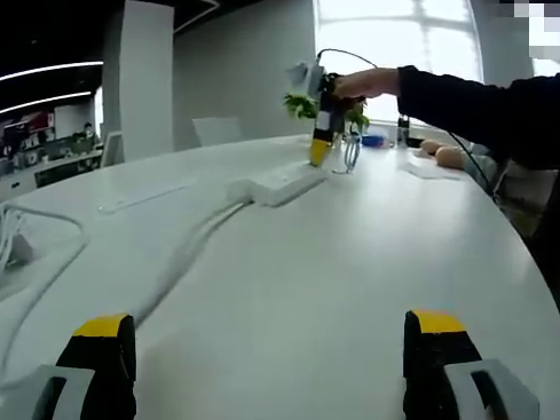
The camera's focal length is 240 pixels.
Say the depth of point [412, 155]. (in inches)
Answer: ~35.2 in
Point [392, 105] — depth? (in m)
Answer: ~1.985 m
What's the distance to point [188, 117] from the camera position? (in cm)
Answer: ~302.6 cm
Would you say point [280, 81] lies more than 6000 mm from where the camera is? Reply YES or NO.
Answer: NO
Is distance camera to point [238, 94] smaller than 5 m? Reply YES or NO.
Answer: YES
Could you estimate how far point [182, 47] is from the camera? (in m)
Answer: ~2.683 m
